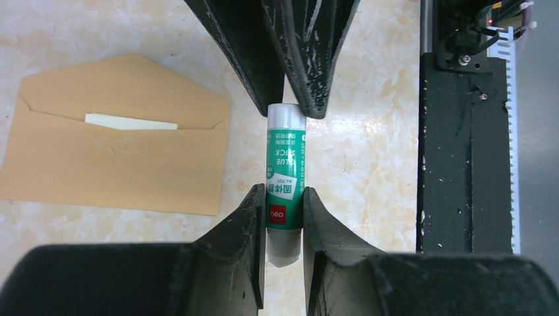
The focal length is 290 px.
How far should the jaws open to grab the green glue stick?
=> 1.8cm
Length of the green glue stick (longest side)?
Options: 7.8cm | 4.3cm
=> 7.8cm
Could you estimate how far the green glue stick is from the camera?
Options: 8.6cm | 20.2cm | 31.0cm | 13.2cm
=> 13.2cm
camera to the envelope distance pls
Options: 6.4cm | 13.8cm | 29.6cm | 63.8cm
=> 29.6cm
